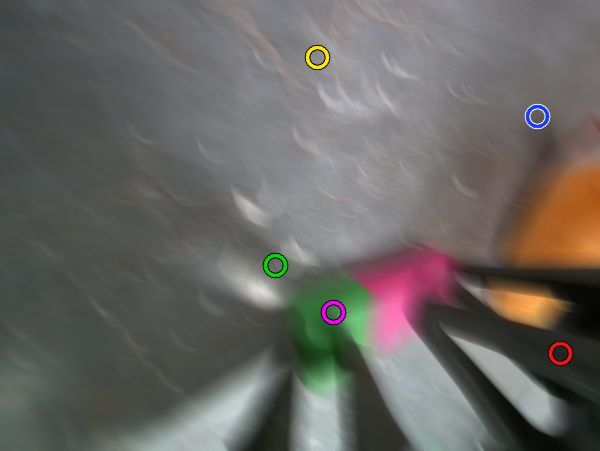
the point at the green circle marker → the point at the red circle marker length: 8.6 cm
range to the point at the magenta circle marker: 8.4 cm
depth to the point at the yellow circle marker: 7.1 cm
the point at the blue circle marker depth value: 15.7 cm
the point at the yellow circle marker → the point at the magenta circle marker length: 7.4 cm
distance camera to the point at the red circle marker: 6.6 cm
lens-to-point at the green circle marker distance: 8.5 cm
